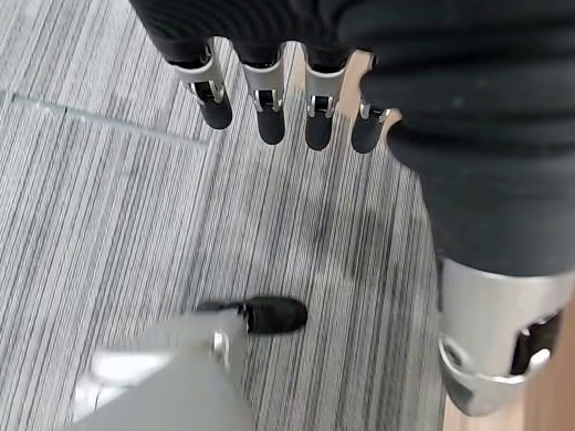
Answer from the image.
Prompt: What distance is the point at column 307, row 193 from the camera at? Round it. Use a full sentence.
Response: The range from the camera to the point at column 307, row 193 is 57 centimetres.

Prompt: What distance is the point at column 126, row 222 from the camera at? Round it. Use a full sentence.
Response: The range from the camera to the point at column 126, row 222 is 51 centimetres.

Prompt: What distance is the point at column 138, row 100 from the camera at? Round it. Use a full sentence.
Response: The range from the camera to the point at column 138, row 100 is 54 centimetres.

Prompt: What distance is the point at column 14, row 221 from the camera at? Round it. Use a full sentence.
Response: The range from the camera to the point at column 14, row 221 is 48 centimetres.

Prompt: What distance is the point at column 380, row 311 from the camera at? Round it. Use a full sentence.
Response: The range from the camera to the point at column 380, row 311 is 56 centimetres.

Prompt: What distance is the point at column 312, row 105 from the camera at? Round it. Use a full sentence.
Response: The range from the camera to the point at column 312, row 105 is 16 centimetres.

